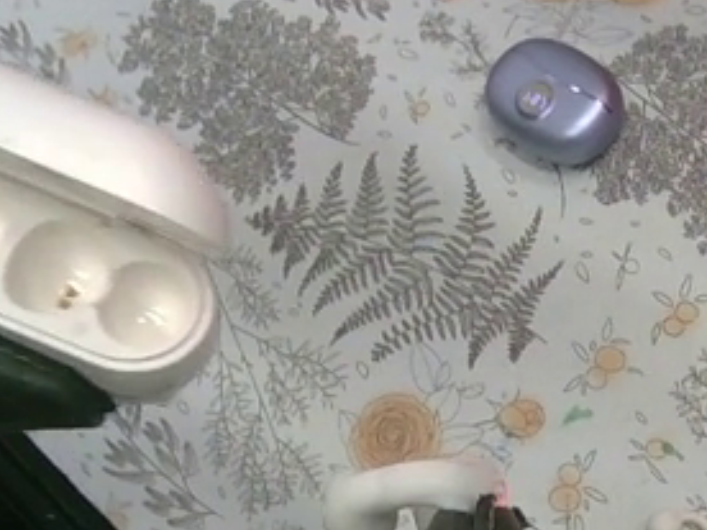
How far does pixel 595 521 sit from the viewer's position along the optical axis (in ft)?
1.26

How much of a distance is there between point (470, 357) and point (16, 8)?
0.35 metres

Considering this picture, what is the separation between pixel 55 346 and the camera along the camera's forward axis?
0.16 metres

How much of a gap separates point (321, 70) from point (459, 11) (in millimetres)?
74

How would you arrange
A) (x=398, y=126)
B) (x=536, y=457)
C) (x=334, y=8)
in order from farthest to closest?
1. (x=334, y=8)
2. (x=398, y=126)
3. (x=536, y=457)

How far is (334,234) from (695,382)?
182mm

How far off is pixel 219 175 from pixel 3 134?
368 mm

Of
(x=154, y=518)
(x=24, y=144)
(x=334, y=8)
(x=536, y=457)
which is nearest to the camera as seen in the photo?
(x=24, y=144)

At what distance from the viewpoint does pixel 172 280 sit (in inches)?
6.52

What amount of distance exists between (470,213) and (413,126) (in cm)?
5.6

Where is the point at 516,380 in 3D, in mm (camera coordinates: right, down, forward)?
(69, 49, 420)

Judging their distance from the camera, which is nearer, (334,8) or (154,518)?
(154,518)

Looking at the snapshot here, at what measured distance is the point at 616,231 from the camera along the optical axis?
428 mm

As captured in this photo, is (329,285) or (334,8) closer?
(329,285)

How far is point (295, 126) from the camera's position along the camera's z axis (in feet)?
1.68

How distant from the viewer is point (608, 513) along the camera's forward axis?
38.3 cm

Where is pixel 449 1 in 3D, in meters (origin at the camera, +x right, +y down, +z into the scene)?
(0.048, -0.127, 0.507)

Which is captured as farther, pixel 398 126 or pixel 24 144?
pixel 398 126

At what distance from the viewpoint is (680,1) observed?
1.503ft

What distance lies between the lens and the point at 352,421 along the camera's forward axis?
1.449 ft

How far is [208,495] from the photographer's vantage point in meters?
0.46

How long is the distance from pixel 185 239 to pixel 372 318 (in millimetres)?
303

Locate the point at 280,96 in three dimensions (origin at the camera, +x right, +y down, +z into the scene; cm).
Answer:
(-3.5, -8.2, 52.4)
